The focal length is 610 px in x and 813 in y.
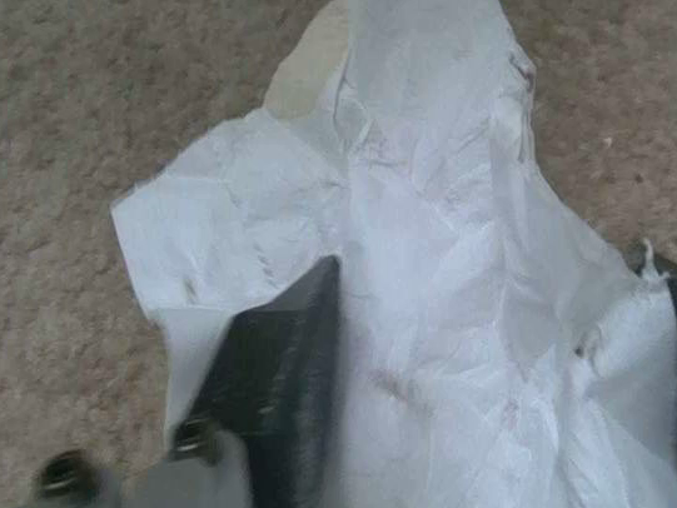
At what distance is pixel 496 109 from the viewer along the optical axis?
131mm

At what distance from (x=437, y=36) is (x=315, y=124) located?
0.103ft

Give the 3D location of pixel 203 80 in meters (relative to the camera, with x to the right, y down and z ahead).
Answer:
(-0.034, -0.033, 0.166)

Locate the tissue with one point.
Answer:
[453,378]

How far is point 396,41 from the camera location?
0.458 ft

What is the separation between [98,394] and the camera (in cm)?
14.7

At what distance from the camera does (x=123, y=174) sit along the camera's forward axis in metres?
0.16

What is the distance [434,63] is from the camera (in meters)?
0.14

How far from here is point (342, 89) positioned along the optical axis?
0.14 metres

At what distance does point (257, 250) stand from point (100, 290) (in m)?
0.04

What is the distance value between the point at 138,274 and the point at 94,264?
0.02 metres

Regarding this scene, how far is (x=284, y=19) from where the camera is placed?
168 mm

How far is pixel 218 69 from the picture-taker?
0.17 m

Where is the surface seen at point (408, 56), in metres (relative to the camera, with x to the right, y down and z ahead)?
(0.016, -0.033, 0.138)

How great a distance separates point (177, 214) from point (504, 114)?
7.4 cm
